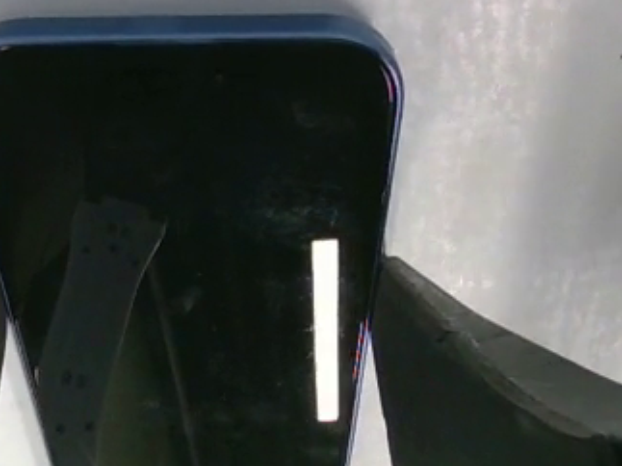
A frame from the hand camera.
Camera-wise, point <95, 393> or point <66, 91>, which is closer?
Point <66, 91>.

What's the distance between point <351, 245> and the phone at <180, 274> (cm)? Write numbers in words.
Three centimetres.

Measure the straight-line distance from point <162, 4> to point <66, 91>. [cm] Write numbers in words.
Two centimetres.

is the phone at <180, 274> further away than 6.3 centimetres from cam
Yes.

From point <413, 103>, how far is point <247, 255> (cm)? Write numbers in words.
Four centimetres.

how far is point <384, 37> from point <95, 393> in real life
[cm] Write numbers in words.
Ten centimetres.

I want the one farther from the camera, point <247, 255> or point <162, 4>.
Point <247, 255>.

Camera distance of point <413, 103> (cm)? Write numbers in words.
Thirteen centimetres.

